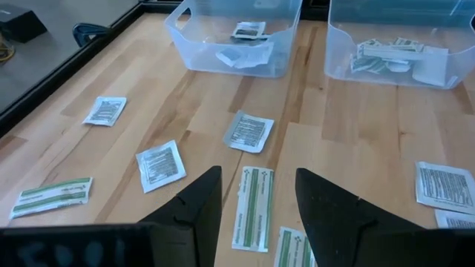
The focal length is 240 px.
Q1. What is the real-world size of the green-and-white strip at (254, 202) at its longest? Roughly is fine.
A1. 87 millimetres

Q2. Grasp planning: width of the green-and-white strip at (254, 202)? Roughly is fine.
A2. 34 millimetres

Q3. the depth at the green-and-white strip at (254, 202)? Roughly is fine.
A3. 251 millimetres

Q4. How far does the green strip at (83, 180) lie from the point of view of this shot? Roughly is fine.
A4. 290 millimetres

